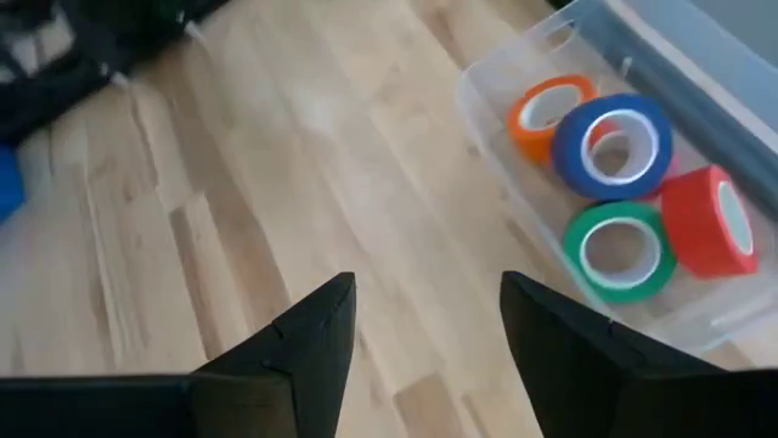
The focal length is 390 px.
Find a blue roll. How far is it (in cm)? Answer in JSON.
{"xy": [627, 113], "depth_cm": 22.4}
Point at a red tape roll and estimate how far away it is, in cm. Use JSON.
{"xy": [703, 211], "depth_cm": 20.4}
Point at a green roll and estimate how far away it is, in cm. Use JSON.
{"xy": [627, 286], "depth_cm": 23.2}
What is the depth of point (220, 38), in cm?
44.9
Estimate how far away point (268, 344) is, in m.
0.066
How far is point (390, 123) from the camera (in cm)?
35.0
